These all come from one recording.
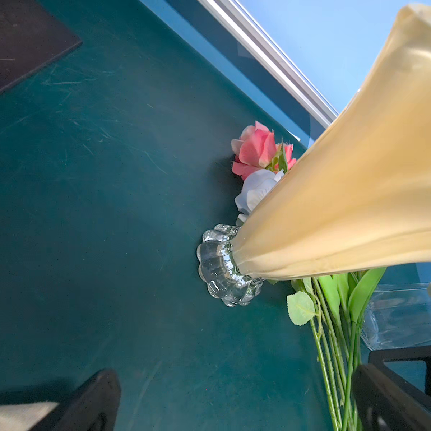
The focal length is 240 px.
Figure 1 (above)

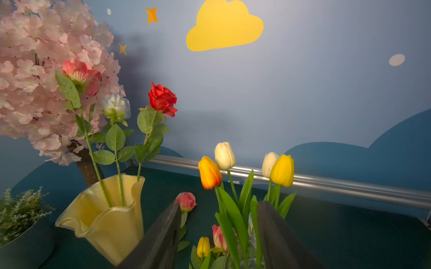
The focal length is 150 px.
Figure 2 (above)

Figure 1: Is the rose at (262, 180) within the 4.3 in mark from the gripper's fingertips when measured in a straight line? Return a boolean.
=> false
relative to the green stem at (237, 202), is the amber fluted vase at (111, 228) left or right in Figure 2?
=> left
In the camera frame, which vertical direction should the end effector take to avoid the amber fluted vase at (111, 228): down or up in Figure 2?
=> up
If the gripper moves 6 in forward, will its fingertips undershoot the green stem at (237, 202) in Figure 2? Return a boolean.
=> false
